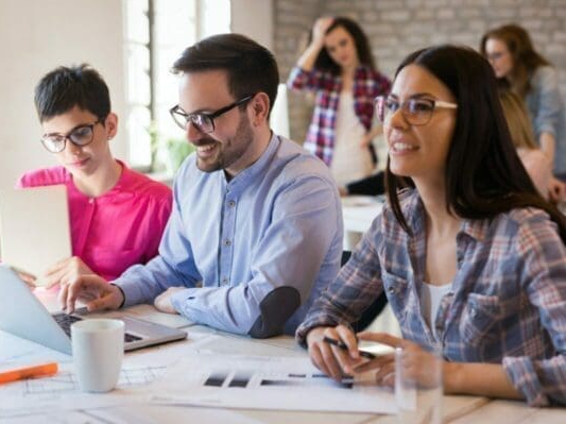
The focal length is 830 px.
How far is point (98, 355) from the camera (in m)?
1.35
